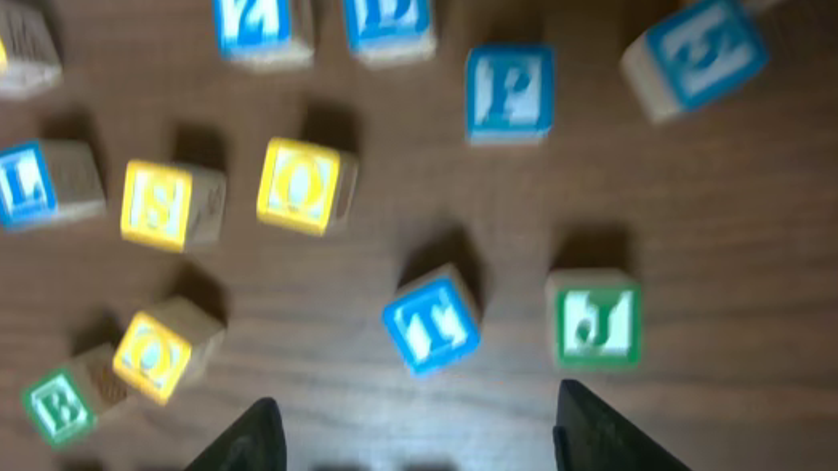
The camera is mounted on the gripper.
Would packing the yellow-lettered cube seen at (173,204) away shrink the tally of items left of the gripper in the camera's view?
yes
Scrolling through this picture from its lower end, which of the yellow-lettered cube seen at (173,204) or the blue-faced block seen at (430,318) do you come across first?
the blue-faced block
If you number the objects in this photo along a horizontal line so that the blue-faced block seen at (430,318) gets a larger number than the yellow-lettered cube seen at (173,204), do you start counting from the right or left?
left
